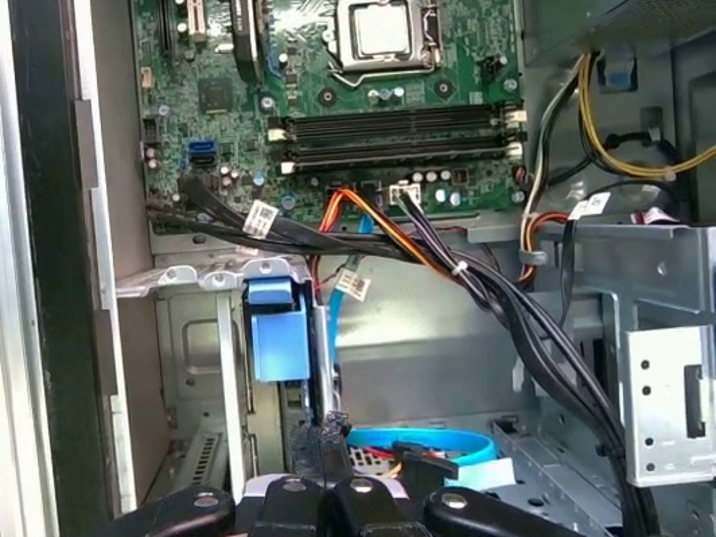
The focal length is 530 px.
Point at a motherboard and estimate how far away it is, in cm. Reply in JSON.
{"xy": [322, 51], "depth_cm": 34.1}
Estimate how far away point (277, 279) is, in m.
0.21
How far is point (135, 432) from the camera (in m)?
0.27
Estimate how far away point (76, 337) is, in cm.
18.7
